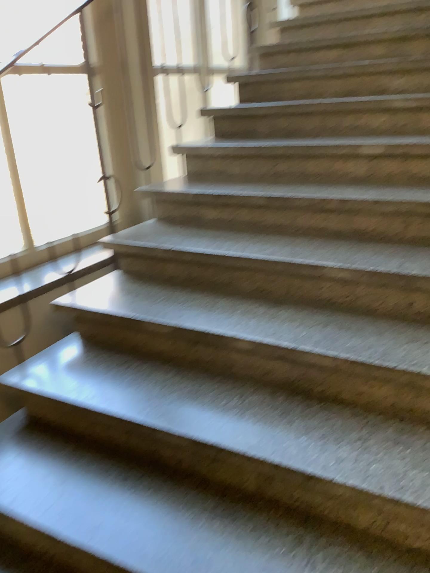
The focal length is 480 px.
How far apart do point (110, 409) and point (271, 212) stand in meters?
1.05

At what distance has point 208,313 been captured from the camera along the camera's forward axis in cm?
171

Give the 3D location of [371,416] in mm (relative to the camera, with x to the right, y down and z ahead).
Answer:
(456, 393, 1378)

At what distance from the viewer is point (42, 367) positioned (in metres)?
1.79

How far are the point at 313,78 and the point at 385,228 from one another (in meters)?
1.35

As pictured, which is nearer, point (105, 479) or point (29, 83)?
point (105, 479)

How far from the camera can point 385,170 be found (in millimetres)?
2016

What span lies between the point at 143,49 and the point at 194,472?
7.17 feet

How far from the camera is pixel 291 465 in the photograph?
1.23 metres

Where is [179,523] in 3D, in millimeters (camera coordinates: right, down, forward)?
(-91, 640, 1253)

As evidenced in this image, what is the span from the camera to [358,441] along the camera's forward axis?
1269 mm

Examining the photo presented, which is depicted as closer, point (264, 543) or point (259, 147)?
point (264, 543)

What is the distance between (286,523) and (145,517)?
37 centimetres

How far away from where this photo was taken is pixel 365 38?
8.85 ft

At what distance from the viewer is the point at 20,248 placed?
2.25 metres

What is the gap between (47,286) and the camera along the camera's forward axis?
2.13 meters

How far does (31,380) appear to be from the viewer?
1.73 m

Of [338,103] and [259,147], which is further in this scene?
[338,103]

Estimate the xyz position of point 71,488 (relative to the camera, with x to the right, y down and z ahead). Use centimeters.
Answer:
(-42, 61, 139)

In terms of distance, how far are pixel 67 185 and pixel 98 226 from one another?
358 mm

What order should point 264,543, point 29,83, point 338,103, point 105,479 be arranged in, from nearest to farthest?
point 264,543
point 105,479
point 29,83
point 338,103

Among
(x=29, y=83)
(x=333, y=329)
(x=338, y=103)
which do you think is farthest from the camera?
(x=338, y=103)

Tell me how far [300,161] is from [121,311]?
106cm
